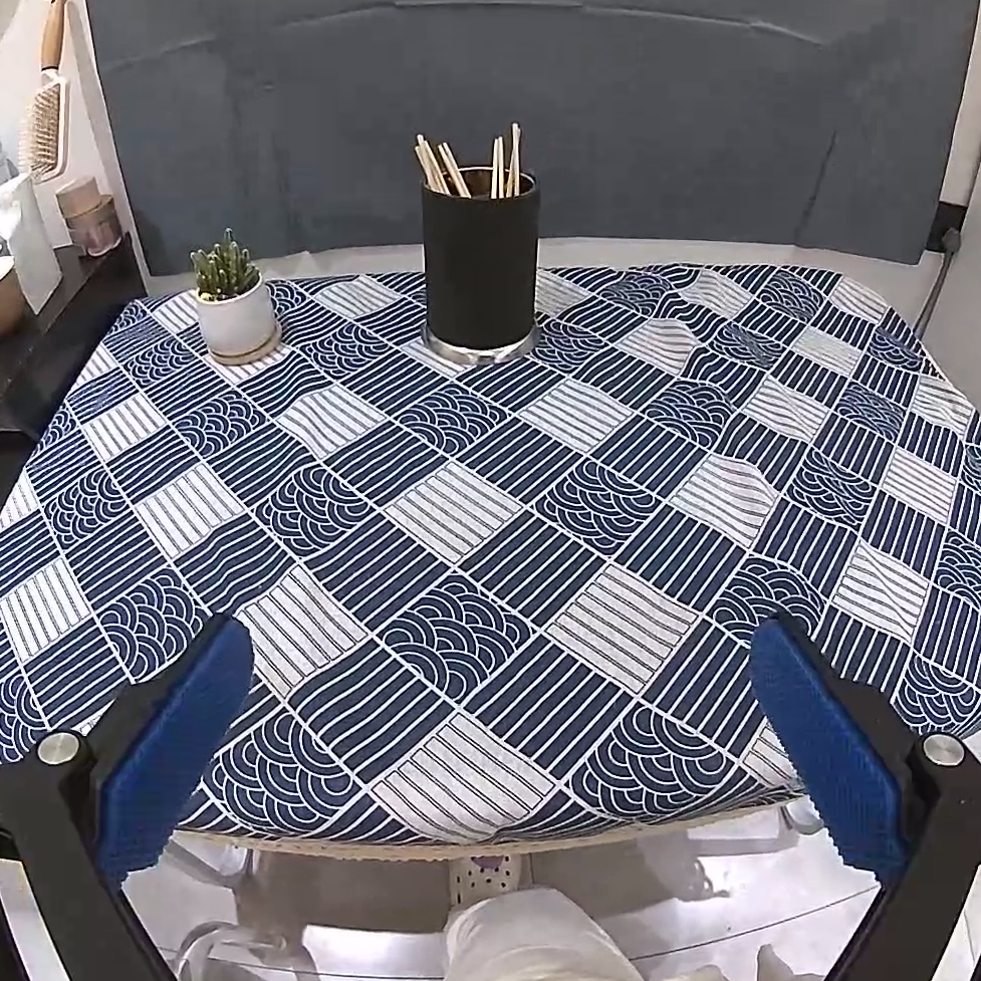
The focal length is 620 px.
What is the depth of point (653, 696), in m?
0.341
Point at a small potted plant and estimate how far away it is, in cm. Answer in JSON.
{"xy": [235, 300], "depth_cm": 53.3}
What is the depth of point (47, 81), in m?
0.469
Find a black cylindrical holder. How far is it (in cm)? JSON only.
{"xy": [480, 246], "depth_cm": 50.5}
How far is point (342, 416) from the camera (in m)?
0.521
